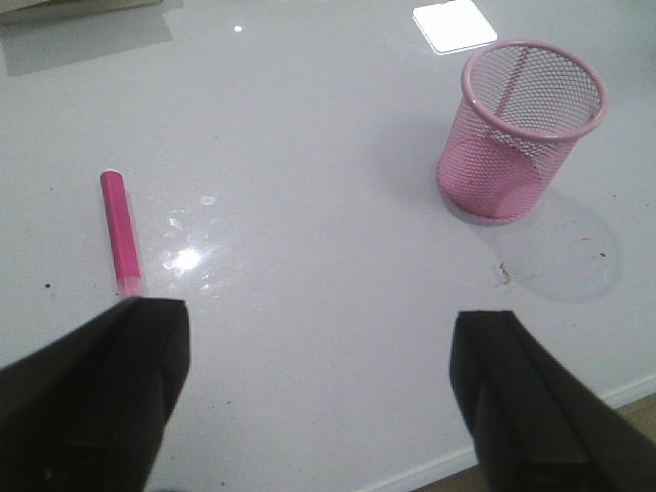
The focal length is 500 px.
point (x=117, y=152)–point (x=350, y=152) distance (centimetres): 18.8
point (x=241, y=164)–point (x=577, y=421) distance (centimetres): 35.4
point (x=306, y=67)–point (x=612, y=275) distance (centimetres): 30.6
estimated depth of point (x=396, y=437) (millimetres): 297
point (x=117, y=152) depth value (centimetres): 40.9
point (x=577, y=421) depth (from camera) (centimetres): 7.6
